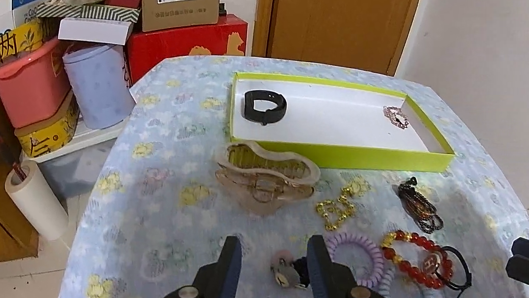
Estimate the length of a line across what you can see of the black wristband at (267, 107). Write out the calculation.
Actual size ≈ 5.1 cm
Opposite edges: (244, 106), (286, 109)
Size in the image = √((286 - 244)² + (109 - 106)²) = 42 px
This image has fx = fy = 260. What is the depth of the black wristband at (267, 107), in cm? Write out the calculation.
Distance from the camera = focal length · actual size / size in the image = 260 · 5.1 / 42 = 31.6 cm
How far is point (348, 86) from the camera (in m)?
0.366
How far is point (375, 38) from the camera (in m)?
1.155
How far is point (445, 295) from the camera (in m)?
0.178
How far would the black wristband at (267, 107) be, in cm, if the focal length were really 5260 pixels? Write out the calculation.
Distance from the camera = focal length · actual size / size in the image = 5260 · 5.1 / 42 = 638.7 cm
